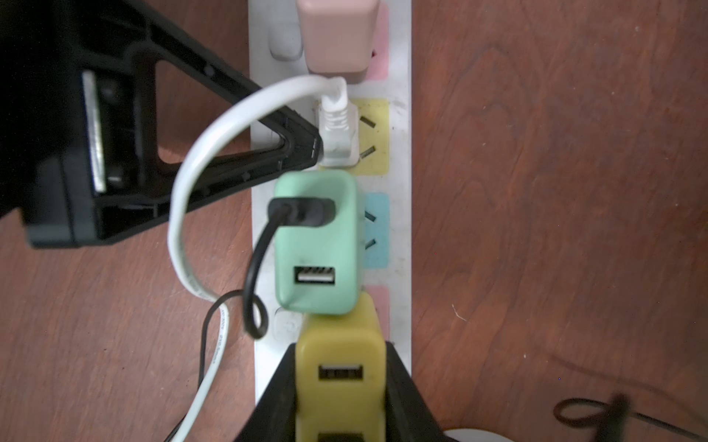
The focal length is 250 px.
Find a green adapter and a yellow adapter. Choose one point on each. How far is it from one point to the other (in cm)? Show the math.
Green adapter: at (318, 253), depth ≈ 7.1 cm
Yellow adapter: at (340, 348), depth ≈ 7.0 cm
Gap across the image ≈ 2.5 cm
Depth gap = 7.1 - 7.0 = 0.1 cm
Total distance = √(gap across the image² + depth gap²) = √(2.5² + 0.1²) = 2.5 cm
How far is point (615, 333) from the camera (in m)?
0.153
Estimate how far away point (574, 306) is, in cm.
15.1
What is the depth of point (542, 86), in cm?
14.7
